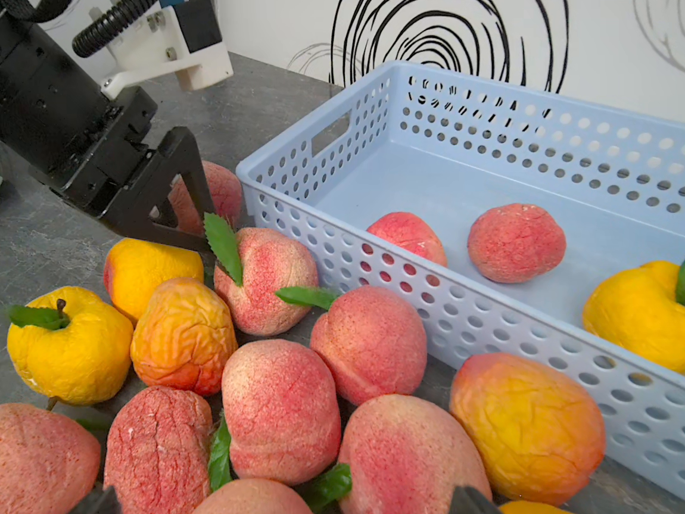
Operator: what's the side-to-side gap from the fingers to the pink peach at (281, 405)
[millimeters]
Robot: 2 millimetres to the left.
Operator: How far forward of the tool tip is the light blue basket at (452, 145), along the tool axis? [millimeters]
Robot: 383 millimetres.
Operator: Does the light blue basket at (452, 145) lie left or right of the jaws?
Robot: Right.
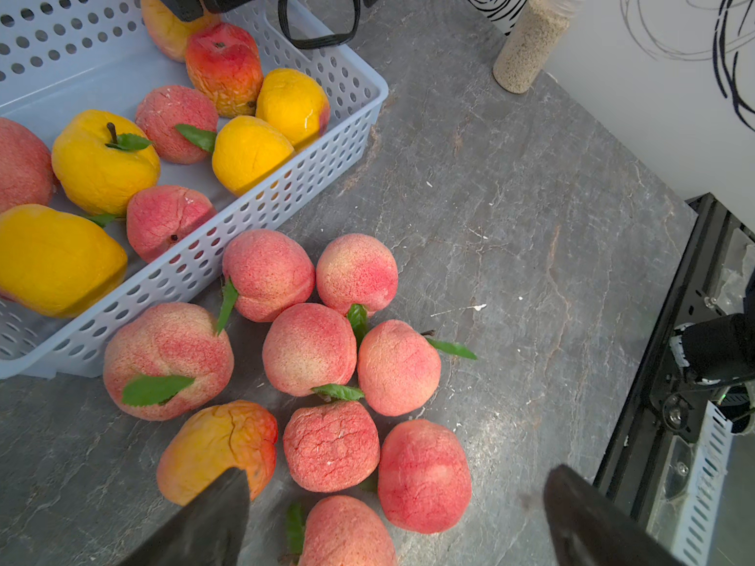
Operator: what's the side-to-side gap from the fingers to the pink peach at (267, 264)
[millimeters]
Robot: 94 millimetres to the left.
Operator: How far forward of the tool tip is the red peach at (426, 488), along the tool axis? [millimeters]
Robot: 80 millimetres.
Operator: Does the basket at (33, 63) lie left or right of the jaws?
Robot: Left.
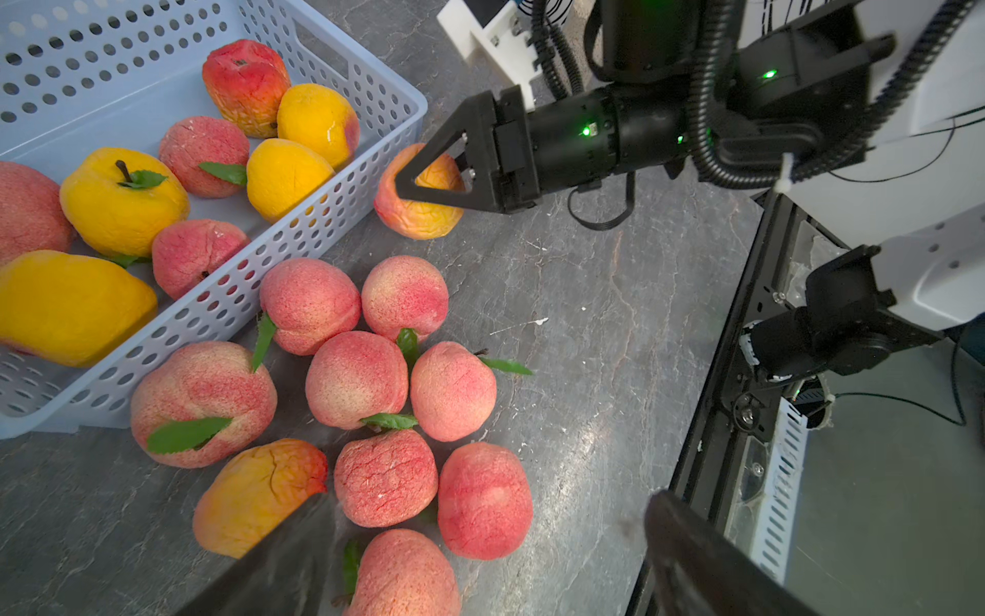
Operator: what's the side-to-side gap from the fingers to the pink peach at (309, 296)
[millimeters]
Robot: 126 millimetres to the left.
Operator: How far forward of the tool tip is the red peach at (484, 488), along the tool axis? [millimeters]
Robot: 92 millimetres.
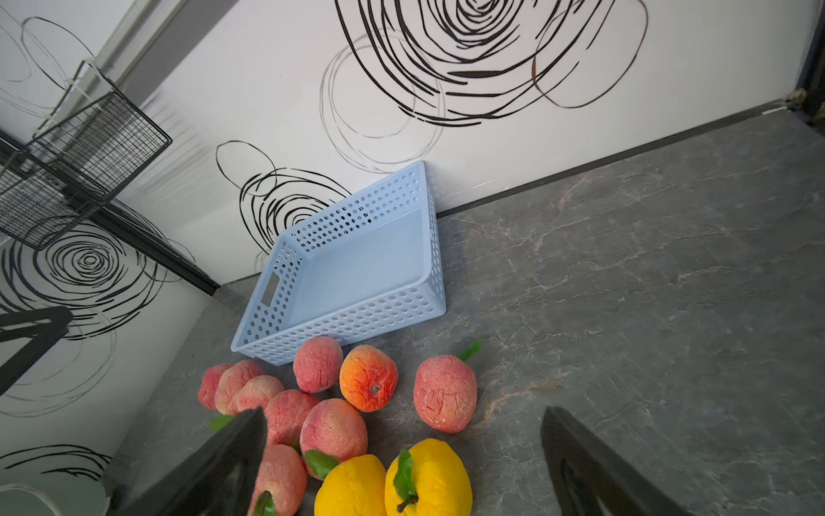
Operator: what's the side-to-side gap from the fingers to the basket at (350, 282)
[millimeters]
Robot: 99 millimetres to the left.
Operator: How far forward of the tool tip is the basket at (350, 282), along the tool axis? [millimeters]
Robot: 383 millimetres.
